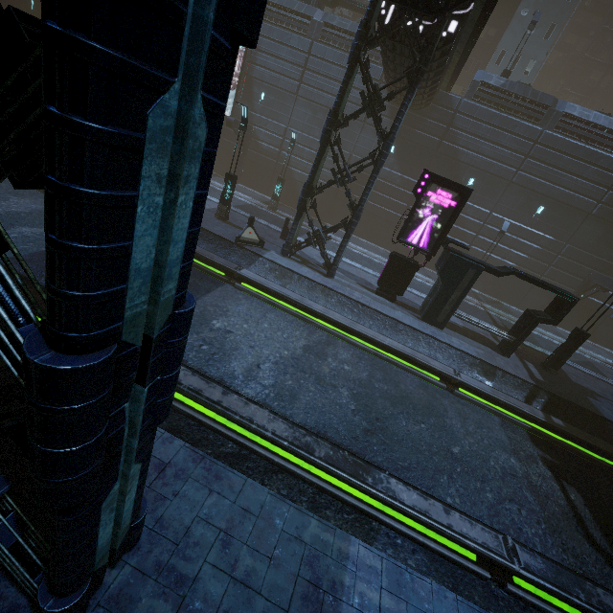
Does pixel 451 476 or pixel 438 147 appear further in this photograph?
pixel 438 147

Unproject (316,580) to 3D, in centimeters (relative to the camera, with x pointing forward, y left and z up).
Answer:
(433, -14, -388)

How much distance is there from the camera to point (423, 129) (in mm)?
23281

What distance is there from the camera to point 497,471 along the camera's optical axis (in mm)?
9297

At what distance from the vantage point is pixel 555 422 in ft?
38.4

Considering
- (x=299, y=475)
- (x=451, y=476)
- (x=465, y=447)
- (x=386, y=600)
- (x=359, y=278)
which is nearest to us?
(x=386, y=600)

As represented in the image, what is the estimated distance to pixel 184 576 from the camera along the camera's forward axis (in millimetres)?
3873

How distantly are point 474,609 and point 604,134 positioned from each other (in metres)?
29.1

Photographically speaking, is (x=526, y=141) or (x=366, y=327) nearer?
(x=366, y=327)

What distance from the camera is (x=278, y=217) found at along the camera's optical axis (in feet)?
74.0

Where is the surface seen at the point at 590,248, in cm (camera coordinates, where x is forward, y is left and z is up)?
(2320, -2150, 439)

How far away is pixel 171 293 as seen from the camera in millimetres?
2105

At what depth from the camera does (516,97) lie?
2161 centimetres

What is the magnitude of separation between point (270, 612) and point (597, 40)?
75.1m

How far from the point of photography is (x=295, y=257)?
1625 cm

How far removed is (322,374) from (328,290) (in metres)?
5.04

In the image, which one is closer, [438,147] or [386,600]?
[386,600]

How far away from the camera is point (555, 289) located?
1321 cm

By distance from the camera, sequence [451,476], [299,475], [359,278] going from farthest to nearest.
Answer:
1. [359,278]
2. [451,476]
3. [299,475]

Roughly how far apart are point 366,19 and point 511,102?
16.7 meters

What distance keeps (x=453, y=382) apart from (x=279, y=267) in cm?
900

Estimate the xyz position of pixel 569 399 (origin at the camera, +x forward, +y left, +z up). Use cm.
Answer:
(1318, -1131, -402)

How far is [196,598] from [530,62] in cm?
4574
